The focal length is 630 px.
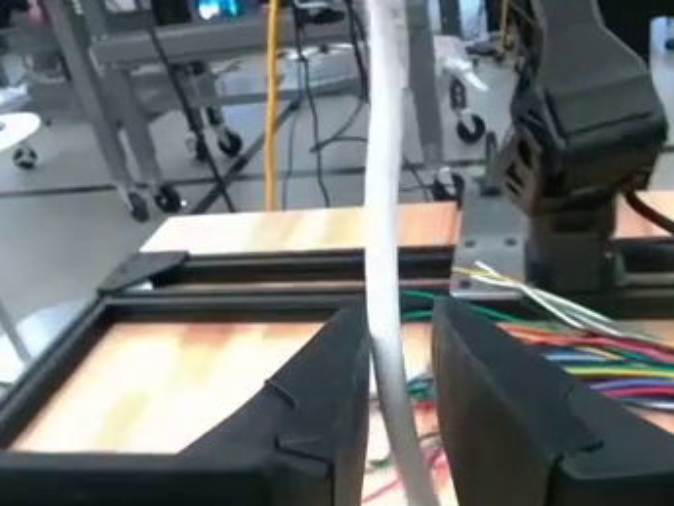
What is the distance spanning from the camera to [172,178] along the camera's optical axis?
280.7cm

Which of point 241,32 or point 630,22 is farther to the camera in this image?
point 241,32

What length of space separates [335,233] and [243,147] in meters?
2.470

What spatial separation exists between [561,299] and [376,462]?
0.517ft

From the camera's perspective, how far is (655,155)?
1.184 feet

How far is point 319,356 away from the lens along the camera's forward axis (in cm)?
8.3

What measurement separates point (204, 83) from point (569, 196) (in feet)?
7.710

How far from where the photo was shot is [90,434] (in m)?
0.418

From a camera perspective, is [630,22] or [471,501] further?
[630,22]

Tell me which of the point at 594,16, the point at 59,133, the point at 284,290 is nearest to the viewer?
the point at 594,16

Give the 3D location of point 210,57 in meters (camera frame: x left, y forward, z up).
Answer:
(0.440, 2.174, 0.680)

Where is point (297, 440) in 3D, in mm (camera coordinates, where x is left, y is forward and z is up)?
(4, 62, -18)

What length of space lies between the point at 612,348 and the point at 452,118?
7.456ft

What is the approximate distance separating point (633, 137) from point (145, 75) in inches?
92.10

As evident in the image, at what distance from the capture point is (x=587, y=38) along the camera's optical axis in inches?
14.12

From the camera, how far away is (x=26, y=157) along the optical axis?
346.6cm

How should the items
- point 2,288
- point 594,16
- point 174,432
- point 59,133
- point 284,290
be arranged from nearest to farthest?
point 594,16 < point 174,432 < point 284,290 < point 2,288 < point 59,133

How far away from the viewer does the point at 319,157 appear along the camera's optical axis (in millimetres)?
2532

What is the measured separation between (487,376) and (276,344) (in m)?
0.395

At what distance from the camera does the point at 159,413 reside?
1.391 ft

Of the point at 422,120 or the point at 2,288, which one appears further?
the point at 2,288

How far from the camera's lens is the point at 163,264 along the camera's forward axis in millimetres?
552

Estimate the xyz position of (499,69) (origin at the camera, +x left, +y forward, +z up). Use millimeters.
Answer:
(-853, 3272, 966)
